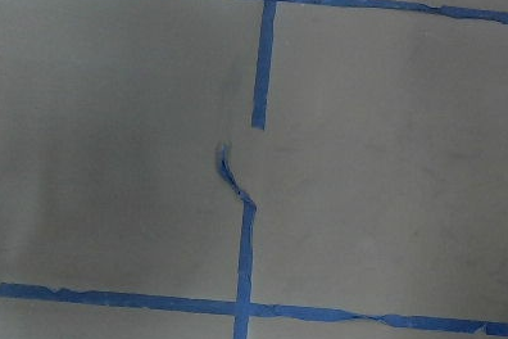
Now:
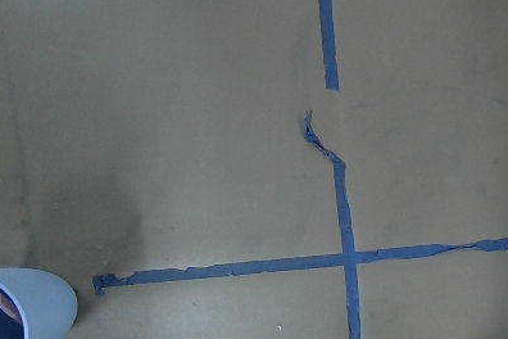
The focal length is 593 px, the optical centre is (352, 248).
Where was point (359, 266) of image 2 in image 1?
[252, 319]
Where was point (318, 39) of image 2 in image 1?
[252, 75]
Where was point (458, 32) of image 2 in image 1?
[397, 95]
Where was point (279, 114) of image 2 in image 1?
[196, 143]
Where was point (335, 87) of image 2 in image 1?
[260, 127]
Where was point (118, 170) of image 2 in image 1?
[11, 170]
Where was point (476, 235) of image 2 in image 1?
[384, 307]
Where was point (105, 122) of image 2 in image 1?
[9, 118]
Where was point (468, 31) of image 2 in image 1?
[407, 96]
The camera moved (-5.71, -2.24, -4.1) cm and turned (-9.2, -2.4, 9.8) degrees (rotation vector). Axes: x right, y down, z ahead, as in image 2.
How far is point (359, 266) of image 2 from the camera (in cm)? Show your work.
In image 1: (252, 319)
Lens distortion: small
With the camera's turn undone = (252, 319) rotated by (9.2, 2.4, -9.8) degrees = (283, 237)
Disparity in x = 283 - 359 = -76 px
Pixels from centre = 283 - 352 = -69 px
Depth = (focal length * move right - pixels from centre * move ahead) / disparity = (593 * (-5.71) - (-69) * (-4.1)) / (-76) = (-3386.03 - 282.9) / (-76) = -3668.93 / (-76) = 48.3 cm
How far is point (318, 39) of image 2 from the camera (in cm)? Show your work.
In image 1: (252, 75)
Lens distortion: small
With the camera's turn undone = (252, 75) rotated by (9.2, 2.4, -9.8) degrees = (234, -13)
Disparity in x = 234 - 318 = -84 px
Pixels from centre = 234 - 352 = -118 px
Depth = (focal length * move right - pixels from centre * move ahead) / disparity = (593 * (-5.71) - (-118) * (-4.1)) / (-84) = (-3386.03 - 483.8) / (-84) = -3869.83 / (-84) = 46.1 cm
